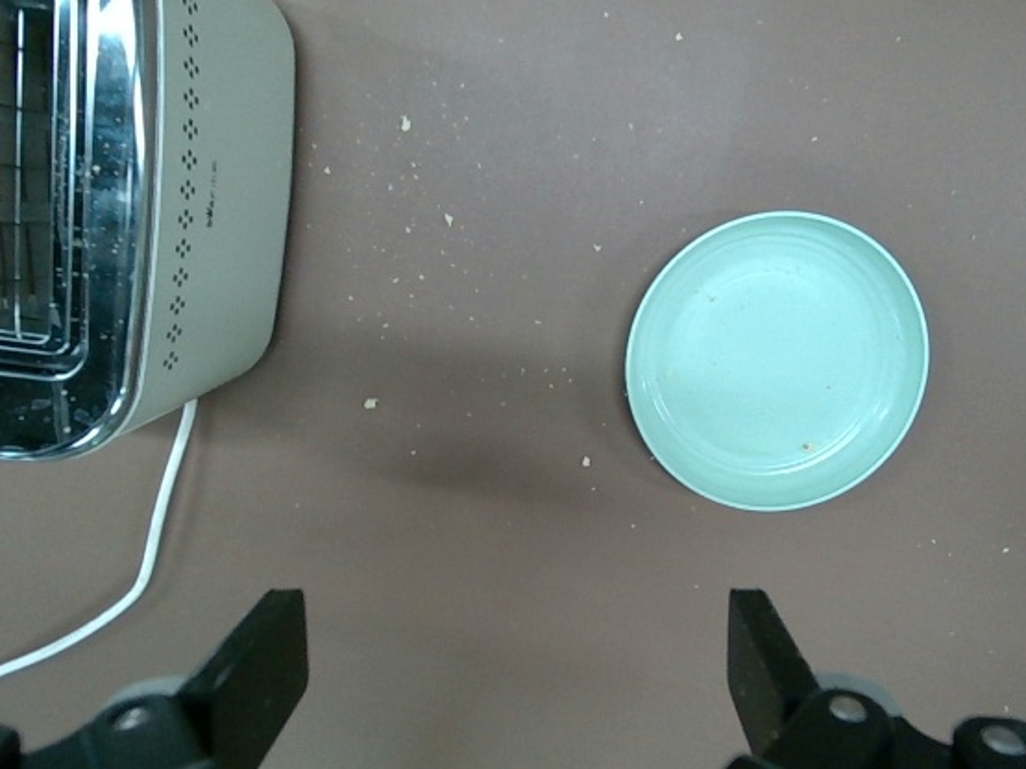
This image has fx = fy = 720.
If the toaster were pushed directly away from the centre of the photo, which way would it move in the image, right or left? left
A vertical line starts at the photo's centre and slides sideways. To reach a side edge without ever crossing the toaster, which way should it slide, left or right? right
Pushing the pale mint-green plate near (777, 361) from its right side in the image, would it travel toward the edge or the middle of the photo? the middle
